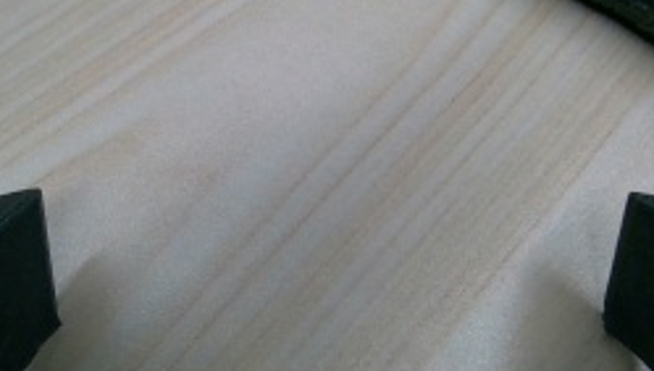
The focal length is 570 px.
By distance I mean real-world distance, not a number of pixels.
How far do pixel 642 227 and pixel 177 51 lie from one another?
9.2 centimetres

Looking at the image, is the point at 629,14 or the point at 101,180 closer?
the point at 101,180

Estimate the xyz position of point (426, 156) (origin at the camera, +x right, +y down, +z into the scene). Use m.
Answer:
(0.019, -0.006, 0.114)

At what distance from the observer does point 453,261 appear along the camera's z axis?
0.346 feet

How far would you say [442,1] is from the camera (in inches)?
5.19

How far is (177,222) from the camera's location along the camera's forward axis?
0.104 m

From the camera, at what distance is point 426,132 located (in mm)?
117

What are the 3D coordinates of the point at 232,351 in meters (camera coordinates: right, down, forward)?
(-0.016, 0.028, 0.095)

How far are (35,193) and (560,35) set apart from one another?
4.41 inches

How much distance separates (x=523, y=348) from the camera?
0.100 metres

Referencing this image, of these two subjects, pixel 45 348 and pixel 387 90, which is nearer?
pixel 45 348

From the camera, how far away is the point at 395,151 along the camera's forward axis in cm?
11.4

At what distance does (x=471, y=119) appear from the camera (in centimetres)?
11.9

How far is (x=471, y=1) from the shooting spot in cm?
13.2

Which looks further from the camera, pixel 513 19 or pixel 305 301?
pixel 513 19

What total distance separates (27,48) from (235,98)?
0.047m

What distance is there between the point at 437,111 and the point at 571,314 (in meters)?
0.045

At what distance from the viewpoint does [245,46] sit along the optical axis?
122 mm

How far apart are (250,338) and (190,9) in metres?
0.074

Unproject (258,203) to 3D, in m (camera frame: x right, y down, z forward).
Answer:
(-0.013, 0.003, 0.107)

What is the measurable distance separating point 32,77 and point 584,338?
0.117 meters
